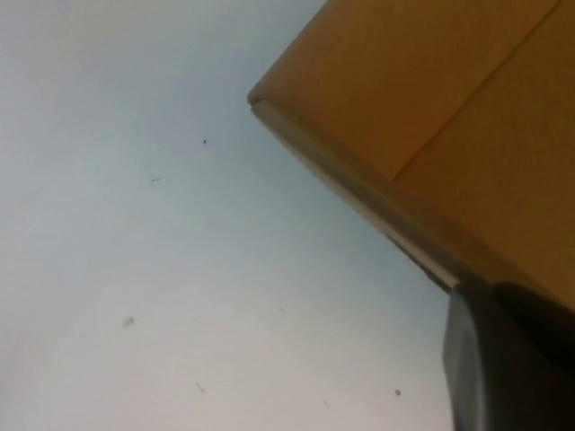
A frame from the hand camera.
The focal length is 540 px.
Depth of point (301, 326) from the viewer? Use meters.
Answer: 0.400
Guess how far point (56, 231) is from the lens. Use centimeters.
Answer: 47.3
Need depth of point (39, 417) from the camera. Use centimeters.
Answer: 41.2
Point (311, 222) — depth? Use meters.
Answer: 0.430
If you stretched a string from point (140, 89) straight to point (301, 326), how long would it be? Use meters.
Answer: 0.277
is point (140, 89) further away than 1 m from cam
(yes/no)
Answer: No.
